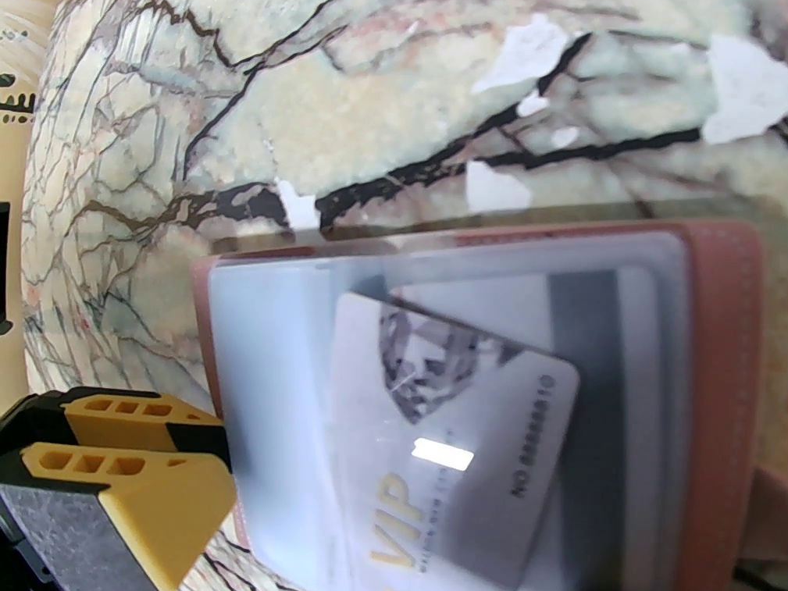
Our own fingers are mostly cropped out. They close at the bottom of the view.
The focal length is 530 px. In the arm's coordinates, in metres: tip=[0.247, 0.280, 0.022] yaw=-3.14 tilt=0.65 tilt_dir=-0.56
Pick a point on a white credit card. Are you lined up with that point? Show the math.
White credit card: pixel (449, 418)
Where the gripper would land if lowered vertically: (504, 547)
Gap right in the picture ≈ -0.015 m
Gap up in the picture ≈ 0.026 m
Picture right, in the arm's axes = (cos(yaw), sin(yaw)) = (cos(-3.14), sin(-3.14)) = (-1.000, -0.002)
Picture up, in the arm's axes = (-sin(yaw), cos(yaw)) = (0.002, -1.000)
Move = gap right * picture right + gap up * picture up = -0.015 * (-1.000, -0.002) + 0.026 * (0.002, -1.000) = (0.015, -0.026) m
New position = tip + move = (0.247, 0.280) + (0.015, -0.026) = (0.262, 0.254) m
Distance to move = sqrt(0.015^2 + (-0.026)^2) = 0.030 m
Lined up (within 0.02 m)? 0.030 >= 0.02, so no
